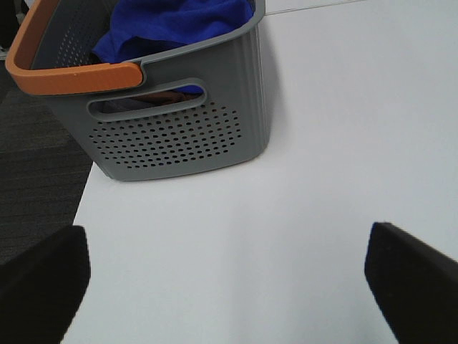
Check whether the grey perforated basket @ (187, 137) lies right of the TCP. Reply YES or NO.
Answer:
NO
What movement along the gripper's own three axes takes its tips to the orange handle @ (68, 72)? Roughly is fine. Write numbers in words.
Answer:
left: one hundred thirty-eight millimetres / up: thirty millimetres / forward: two hundred twenty-two millimetres
Question for the scene: gripper goes 500 millimetres ahead in its facing direction — is the grey perforated basket @ (187, 137) still beyond it? Reply YES or NO.
Answer:
NO
